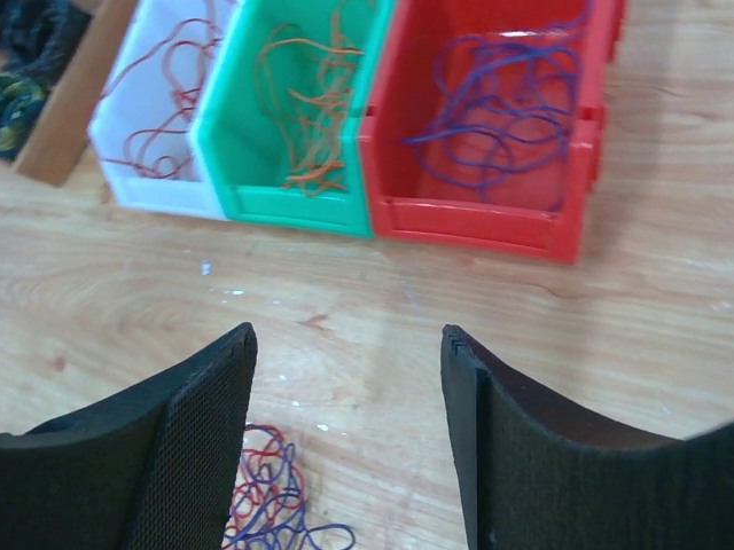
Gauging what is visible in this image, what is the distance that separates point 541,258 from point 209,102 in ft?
0.78

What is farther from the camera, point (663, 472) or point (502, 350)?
point (502, 350)

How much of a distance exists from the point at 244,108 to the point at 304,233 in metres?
0.10

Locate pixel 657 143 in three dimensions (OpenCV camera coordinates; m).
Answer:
(0.169, -0.076, 0.283)

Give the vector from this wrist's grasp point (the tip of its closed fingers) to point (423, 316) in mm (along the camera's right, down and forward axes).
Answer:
(41, 8, 163)

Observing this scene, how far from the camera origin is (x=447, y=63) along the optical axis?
35.0cm

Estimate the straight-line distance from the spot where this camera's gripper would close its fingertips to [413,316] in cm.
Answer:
17.0

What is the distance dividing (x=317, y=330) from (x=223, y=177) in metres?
0.12

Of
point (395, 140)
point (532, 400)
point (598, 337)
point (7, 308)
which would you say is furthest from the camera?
point (7, 308)

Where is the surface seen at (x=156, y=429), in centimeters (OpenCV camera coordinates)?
(-3.3, 2.4, 7.8)

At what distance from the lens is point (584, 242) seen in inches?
11.21

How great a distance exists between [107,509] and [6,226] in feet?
1.98

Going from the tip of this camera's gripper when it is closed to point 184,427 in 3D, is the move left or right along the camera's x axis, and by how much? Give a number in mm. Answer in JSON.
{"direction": "left", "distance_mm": 28}

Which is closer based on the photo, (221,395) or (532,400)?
(532,400)

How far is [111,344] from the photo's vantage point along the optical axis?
420 millimetres

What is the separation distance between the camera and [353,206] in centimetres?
30.1

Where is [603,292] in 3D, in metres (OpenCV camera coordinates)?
(0.132, 0.010, 0.273)

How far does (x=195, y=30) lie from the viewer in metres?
0.41

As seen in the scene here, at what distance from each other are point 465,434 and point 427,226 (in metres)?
0.19

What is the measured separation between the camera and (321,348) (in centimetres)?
33.6

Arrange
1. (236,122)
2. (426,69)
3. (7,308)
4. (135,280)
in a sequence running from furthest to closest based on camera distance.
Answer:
(7,308)
(135,280)
(236,122)
(426,69)

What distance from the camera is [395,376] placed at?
0.31 metres

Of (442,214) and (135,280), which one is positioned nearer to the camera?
(442,214)

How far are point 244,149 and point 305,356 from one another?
0.506 feet

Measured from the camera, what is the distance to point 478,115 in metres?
0.33

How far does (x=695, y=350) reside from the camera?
24.8 centimetres

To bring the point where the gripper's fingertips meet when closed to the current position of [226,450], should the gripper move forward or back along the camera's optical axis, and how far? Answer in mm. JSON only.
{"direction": "back", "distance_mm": 35}
